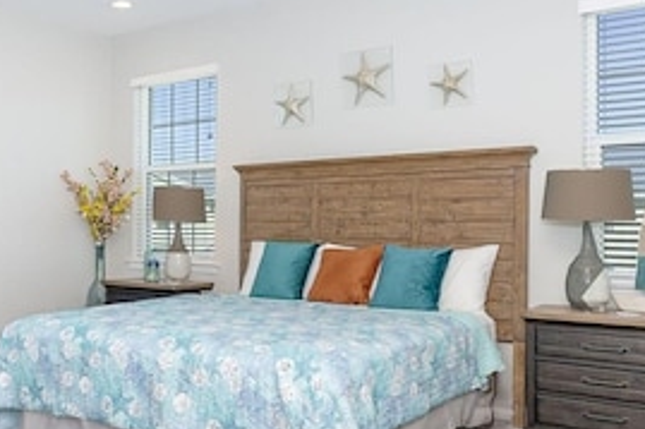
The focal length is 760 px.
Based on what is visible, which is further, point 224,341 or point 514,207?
point 514,207

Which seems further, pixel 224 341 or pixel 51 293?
pixel 51 293

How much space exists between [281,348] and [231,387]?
248 mm

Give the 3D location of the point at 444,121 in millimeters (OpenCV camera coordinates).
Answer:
(703, -561, 4799)

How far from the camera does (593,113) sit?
438 centimetres

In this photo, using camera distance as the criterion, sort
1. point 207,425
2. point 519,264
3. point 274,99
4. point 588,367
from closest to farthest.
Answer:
1. point 207,425
2. point 588,367
3. point 519,264
4. point 274,99

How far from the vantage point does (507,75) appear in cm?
460

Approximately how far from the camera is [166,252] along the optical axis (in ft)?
18.2

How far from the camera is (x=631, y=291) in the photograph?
13.6 feet

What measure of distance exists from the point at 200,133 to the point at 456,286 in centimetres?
242

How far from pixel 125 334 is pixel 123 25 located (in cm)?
334

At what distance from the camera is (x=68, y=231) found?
5862 mm

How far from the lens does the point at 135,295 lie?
5356mm

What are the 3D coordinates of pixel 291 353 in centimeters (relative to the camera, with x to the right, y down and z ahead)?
(-13, 53, 294)

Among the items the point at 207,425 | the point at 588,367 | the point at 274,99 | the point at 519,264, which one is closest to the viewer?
the point at 207,425

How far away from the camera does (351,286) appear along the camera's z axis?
4.51 m

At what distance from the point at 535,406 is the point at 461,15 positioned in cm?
228

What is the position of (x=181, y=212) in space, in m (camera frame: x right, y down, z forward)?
(-1.01, -0.01, 5.28)

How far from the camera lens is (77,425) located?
349 centimetres

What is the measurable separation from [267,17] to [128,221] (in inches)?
78.7

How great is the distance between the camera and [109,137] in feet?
20.4

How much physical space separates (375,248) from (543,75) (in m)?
1.34
